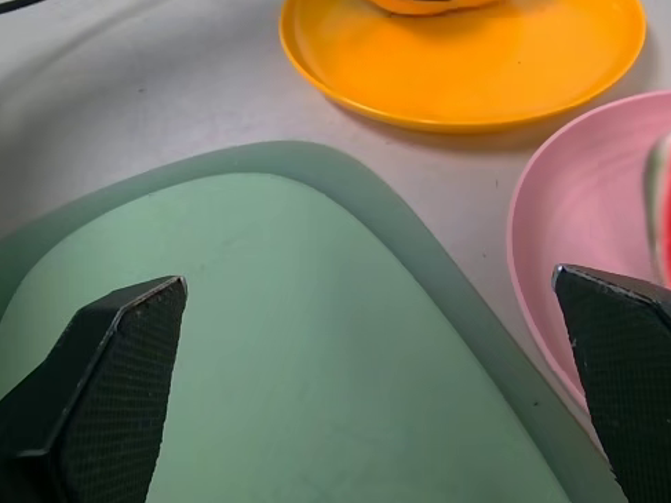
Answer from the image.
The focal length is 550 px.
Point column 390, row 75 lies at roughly 0.300 m from the camera.
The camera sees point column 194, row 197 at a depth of 0.251 m.
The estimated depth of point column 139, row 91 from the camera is 0.308 m.
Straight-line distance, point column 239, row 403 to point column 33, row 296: 0.104 m.
